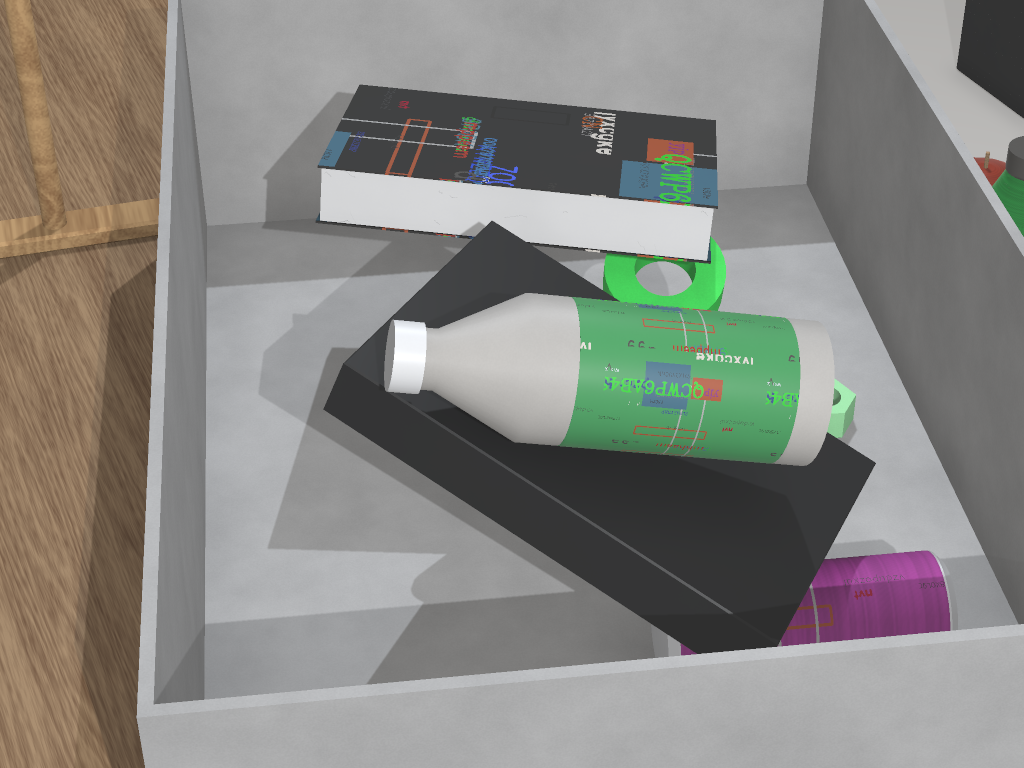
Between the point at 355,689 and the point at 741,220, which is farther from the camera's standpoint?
the point at 741,220

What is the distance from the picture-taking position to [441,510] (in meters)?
1.01

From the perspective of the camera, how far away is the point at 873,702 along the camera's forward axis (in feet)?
2.31

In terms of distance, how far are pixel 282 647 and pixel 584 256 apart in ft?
1.24

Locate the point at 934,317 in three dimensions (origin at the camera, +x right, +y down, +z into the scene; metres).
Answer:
(0.223, -0.035, 1.032)

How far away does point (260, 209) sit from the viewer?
4.063 ft

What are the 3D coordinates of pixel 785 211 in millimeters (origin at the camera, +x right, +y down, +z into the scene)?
(175, -110, 1249)

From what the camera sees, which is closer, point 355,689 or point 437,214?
point 355,689

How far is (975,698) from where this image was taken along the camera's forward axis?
71.1 centimetres

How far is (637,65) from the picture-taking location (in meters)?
1.21

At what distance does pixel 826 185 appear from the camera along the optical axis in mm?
1228

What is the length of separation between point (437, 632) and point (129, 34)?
0.70 metres

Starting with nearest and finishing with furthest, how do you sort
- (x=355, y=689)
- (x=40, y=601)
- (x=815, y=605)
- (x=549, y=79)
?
(x=355, y=689) → (x=815, y=605) → (x=40, y=601) → (x=549, y=79)

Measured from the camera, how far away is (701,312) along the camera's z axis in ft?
2.71

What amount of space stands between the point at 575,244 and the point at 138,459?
26.7 cm

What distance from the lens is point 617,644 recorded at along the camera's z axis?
3.055ft

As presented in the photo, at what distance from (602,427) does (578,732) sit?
6.03 inches
